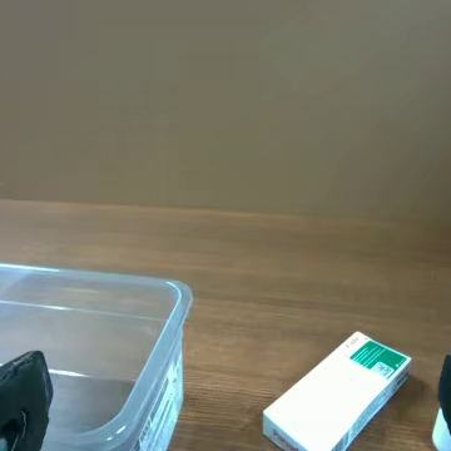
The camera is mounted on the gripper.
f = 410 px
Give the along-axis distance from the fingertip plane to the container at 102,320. 17.3 cm.
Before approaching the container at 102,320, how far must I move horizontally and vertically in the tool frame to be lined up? Left 11.6 cm / down 12.0 cm.
